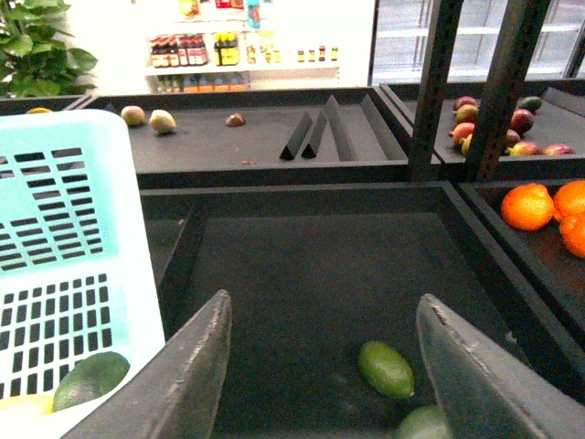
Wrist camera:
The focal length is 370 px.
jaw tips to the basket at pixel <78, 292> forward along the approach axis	245 mm
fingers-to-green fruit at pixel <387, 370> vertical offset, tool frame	down: 337 mm
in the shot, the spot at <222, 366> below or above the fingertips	below
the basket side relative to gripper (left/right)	left
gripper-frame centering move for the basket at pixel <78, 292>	left: 257 mm; down: 208 mm
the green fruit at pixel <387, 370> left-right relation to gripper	right
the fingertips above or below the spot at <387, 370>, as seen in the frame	above
